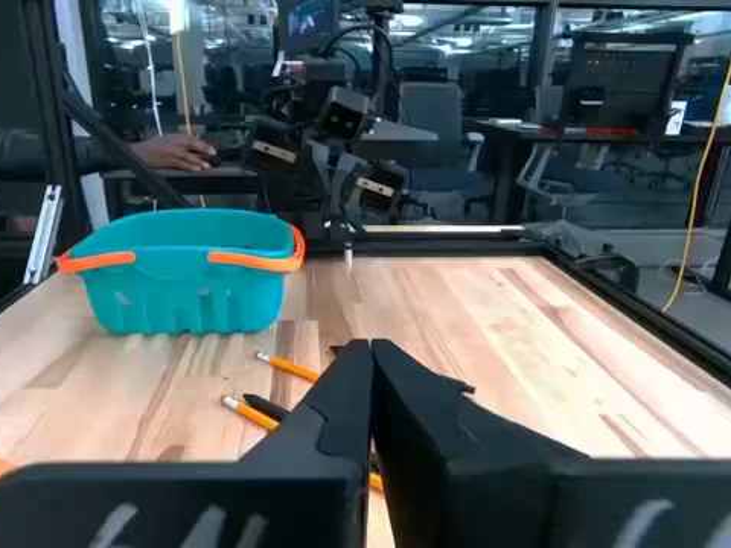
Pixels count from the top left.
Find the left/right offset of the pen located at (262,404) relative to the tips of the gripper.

2.5 inches left.

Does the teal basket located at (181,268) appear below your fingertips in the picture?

No.

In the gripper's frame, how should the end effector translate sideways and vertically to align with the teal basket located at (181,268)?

5.7 inches left, 4.0 inches down.

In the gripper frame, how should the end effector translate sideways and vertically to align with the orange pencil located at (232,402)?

3.5 inches left, 7.3 inches down.

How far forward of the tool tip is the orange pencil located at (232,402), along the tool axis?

9.7 inches.

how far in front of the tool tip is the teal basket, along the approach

13.3 inches.

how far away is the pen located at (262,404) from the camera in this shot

15.9 inches.

